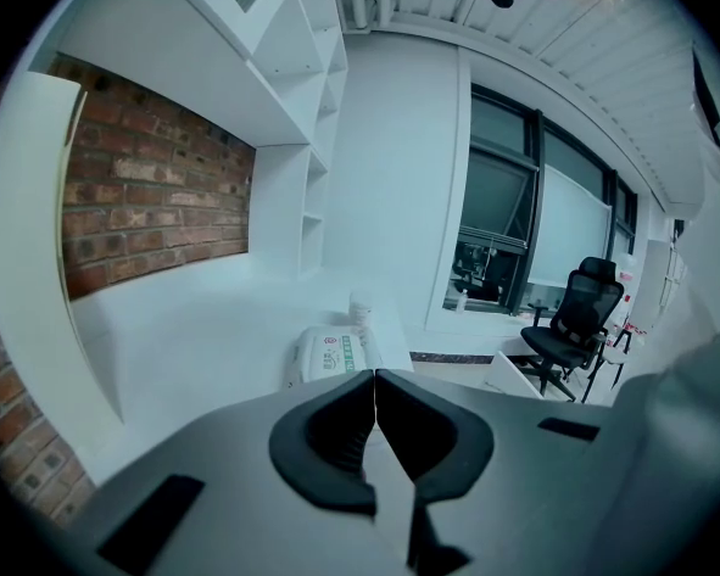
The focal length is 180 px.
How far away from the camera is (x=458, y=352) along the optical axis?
53.57 inches

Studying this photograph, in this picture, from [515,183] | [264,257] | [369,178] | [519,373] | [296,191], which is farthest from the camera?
[515,183]

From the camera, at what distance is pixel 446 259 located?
1.172 m

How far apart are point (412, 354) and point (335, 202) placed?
4.102 ft

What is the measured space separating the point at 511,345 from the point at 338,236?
169.8cm

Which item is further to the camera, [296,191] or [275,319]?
[296,191]

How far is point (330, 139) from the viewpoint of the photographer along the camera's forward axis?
2.410 feet

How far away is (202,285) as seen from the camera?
1.414 ft

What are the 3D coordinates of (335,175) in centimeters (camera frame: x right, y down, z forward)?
(-15.8, -70.1, 104.4)

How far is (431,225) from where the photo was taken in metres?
1.113

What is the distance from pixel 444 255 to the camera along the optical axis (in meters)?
1.162

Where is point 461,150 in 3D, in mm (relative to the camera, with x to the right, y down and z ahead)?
(662, -917, 948)

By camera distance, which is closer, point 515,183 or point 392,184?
point 392,184

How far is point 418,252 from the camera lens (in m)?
1.168

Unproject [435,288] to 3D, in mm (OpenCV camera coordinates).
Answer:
(530, 1, 1232)

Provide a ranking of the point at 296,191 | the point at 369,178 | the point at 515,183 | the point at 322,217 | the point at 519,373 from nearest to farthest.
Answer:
1. the point at 519,373
2. the point at 296,191
3. the point at 322,217
4. the point at 369,178
5. the point at 515,183

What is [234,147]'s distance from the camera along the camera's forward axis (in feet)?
1.666

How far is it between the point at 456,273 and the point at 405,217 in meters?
0.771

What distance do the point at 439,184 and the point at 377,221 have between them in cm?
47.6

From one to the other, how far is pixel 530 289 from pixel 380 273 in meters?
1.571

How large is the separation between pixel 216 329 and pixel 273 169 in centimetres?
56.2

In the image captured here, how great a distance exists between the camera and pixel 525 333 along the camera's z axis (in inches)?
41.34

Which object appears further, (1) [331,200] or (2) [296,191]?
(1) [331,200]
